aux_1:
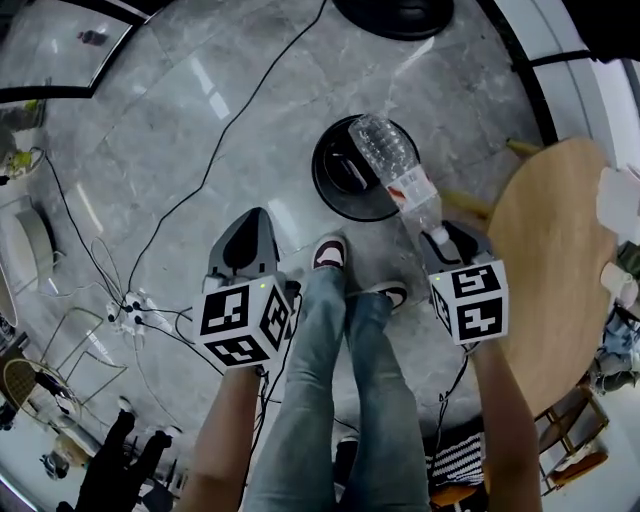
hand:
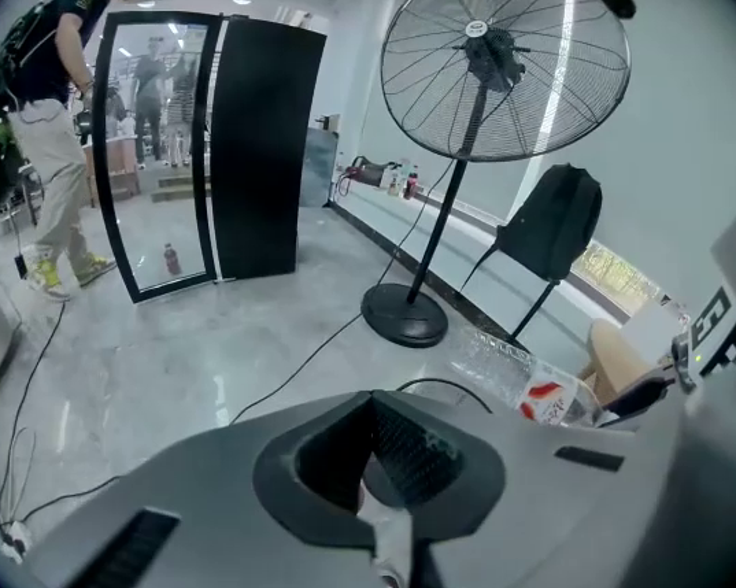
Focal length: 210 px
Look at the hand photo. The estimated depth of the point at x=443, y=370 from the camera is 72 centimeters.
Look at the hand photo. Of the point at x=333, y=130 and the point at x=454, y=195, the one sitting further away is the point at x=333, y=130.
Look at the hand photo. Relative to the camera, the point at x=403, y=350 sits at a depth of 76 centimeters.
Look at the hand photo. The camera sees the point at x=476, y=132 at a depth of 46 centimeters.
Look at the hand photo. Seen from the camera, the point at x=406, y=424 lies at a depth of 8 centimeters.
